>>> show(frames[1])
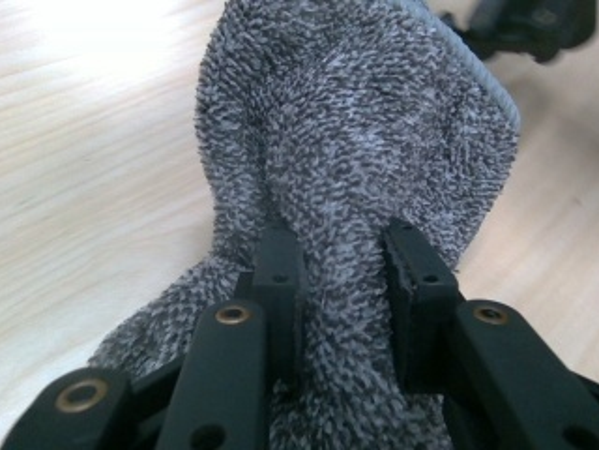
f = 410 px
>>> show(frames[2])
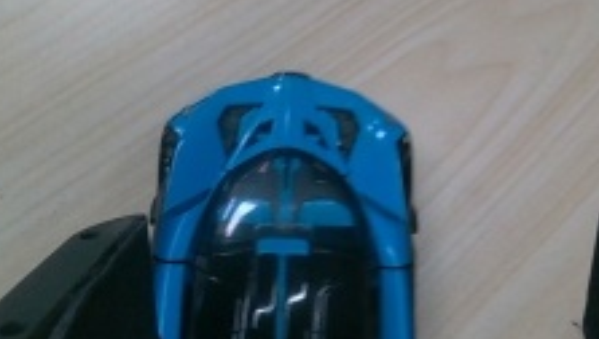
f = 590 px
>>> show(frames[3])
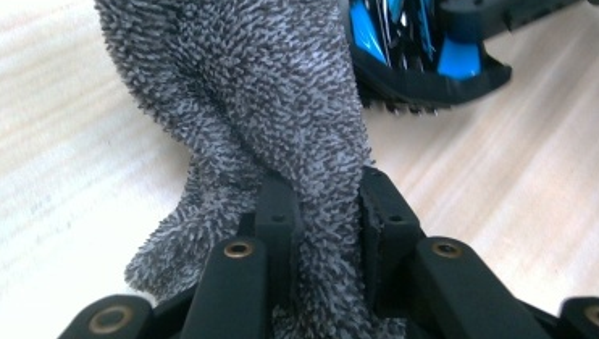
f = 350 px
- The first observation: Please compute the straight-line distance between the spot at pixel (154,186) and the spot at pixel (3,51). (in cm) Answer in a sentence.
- Measured in 3D, the distance from the spot at pixel (154,186) to the spot at pixel (3,51) is 10.0 centimeters.
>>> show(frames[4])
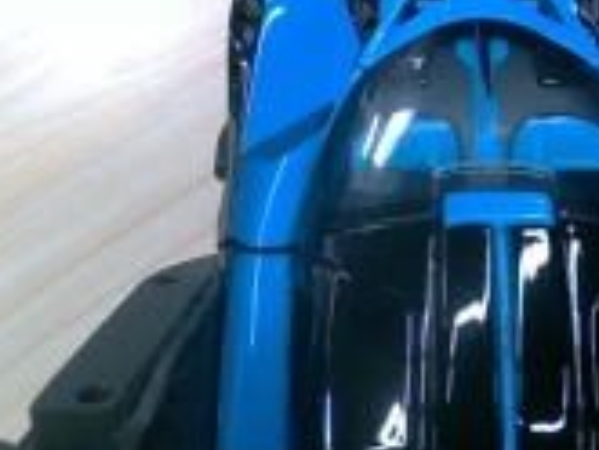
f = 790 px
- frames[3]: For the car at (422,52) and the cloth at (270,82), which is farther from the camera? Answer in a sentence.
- Of the car at (422,52) and the cloth at (270,82), the camera is farther from the car.
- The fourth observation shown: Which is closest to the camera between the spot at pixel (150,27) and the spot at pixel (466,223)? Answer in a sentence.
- Of the spot at pixel (150,27) and the spot at pixel (466,223), the shallower in depth is the spot at pixel (466,223).
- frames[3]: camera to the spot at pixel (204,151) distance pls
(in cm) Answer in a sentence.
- From where the picture was taken, the spot at pixel (204,151) is about 9.0 centimeters away.
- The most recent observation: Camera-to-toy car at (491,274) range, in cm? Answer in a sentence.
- In camera coordinates, the toy car at (491,274) has a depth of 7.7 centimeters.
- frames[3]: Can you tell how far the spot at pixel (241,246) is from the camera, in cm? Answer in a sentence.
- The z-distance from the camera to the spot at pixel (241,246) is 6.8 centimeters.
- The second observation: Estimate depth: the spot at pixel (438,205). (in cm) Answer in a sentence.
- Seen from the camera, the spot at pixel (438,205) lies at a depth of 17.4 centimeters.
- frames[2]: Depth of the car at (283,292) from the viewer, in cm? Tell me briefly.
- The depth of the car at (283,292) is 13.1 centimeters.
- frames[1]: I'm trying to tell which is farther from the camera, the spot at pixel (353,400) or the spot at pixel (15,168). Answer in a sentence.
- Measured from the camera, the farther of the spot at pixel (353,400) and the spot at pixel (15,168) is the spot at pixel (15,168).
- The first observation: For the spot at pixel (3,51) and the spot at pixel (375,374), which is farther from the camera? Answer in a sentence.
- From the camera's viewpoint, the farther of the spot at pixel (3,51) and the spot at pixel (375,374) is the spot at pixel (3,51).
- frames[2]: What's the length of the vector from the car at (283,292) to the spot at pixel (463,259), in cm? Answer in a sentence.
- The direct distance between the car at (283,292) and the spot at pixel (463,259) works out to 6.2 centimeters.
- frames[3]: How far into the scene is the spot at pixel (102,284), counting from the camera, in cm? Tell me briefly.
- The depth of the spot at pixel (102,284) is 10.6 centimeters.
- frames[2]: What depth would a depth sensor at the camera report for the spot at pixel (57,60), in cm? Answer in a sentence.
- The camera's distance to the spot at pixel (57,60) comes out to 19.6 centimeters.
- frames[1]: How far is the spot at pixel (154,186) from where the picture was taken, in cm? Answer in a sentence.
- Seen from the camera, the spot at pixel (154,186) lies at a depth of 17.2 centimeters.
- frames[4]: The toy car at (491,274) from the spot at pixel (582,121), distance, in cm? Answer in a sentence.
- The distance from the toy car at (491,274) to the spot at pixel (582,121) is 2.1 centimeters.
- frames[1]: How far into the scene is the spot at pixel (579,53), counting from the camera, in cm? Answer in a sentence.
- The camera sees the spot at pixel (579,53) at a depth of 28.8 centimeters.
